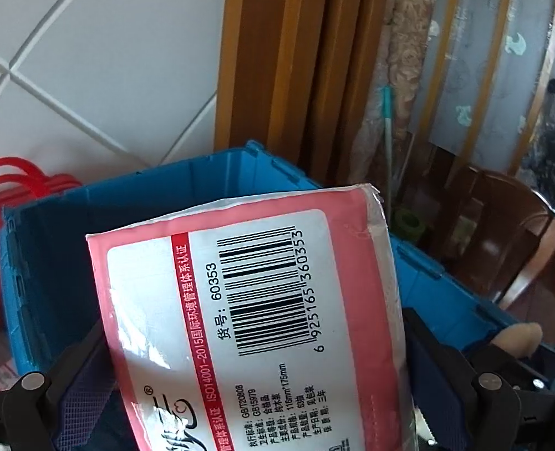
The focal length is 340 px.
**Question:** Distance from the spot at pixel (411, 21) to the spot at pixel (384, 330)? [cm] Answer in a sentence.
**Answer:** The distance is about 117.1 cm.

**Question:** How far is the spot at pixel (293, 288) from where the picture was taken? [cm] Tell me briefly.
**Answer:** Close to 8.9 cm.

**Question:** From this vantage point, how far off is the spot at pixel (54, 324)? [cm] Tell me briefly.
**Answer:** About 31.1 cm from the camera.

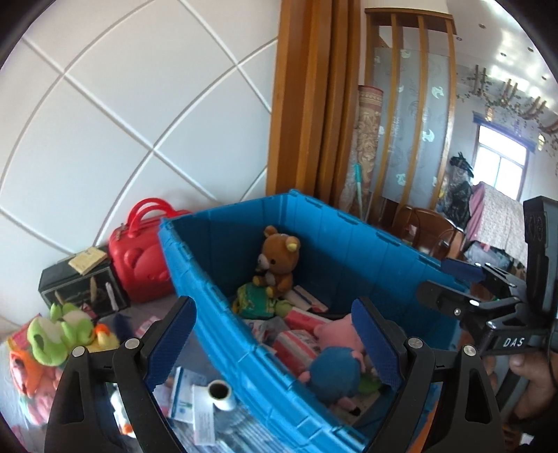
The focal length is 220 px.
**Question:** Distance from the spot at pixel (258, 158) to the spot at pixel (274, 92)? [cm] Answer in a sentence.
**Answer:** The distance is about 28.5 cm.

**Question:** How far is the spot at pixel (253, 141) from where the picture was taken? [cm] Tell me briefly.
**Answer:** Close to 79.9 cm.

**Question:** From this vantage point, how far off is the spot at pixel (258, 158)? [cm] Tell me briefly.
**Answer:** About 85.4 cm from the camera.

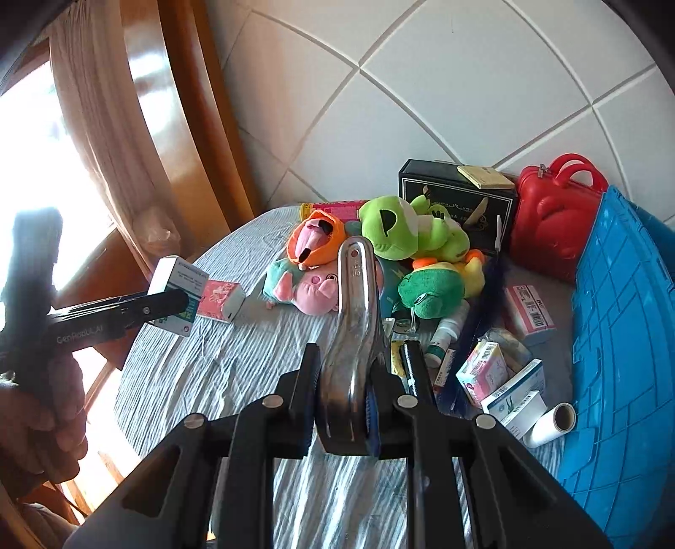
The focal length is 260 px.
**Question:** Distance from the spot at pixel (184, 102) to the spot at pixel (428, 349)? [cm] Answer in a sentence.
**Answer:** The distance is about 97.9 cm.

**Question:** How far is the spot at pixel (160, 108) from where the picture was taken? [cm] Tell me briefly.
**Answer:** Close to 61.3 cm.

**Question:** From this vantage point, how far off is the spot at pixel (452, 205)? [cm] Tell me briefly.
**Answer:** About 52.9 cm from the camera.

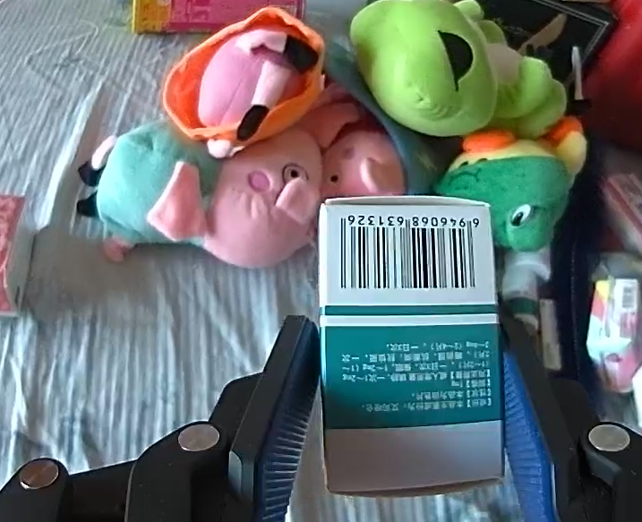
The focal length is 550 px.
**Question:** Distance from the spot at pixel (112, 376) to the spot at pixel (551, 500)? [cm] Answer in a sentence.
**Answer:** The distance is about 37.8 cm.

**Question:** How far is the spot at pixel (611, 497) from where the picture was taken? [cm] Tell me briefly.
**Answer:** Close to 6.8 cm.

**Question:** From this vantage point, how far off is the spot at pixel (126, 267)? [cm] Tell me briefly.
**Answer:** About 44.4 cm from the camera.

